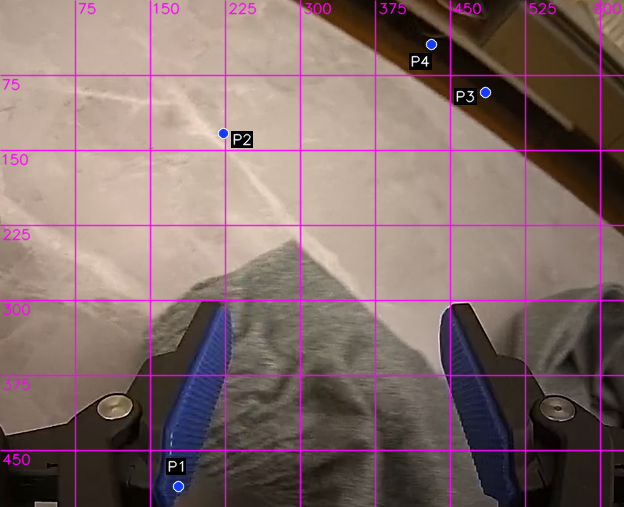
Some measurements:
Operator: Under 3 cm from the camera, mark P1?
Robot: no
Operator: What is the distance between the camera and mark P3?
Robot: 153.8 cm
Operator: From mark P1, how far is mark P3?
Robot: 169.2 cm
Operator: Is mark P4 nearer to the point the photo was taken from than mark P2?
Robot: no
